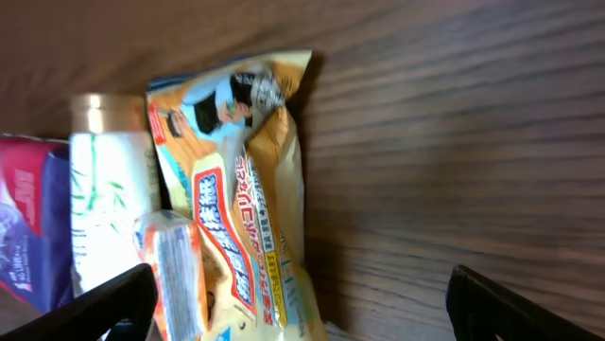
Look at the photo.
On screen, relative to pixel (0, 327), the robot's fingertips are higher.
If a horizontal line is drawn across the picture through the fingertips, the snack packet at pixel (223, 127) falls above it.
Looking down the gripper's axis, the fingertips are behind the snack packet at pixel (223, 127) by 75 millimetres.
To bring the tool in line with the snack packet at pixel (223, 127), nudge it left.
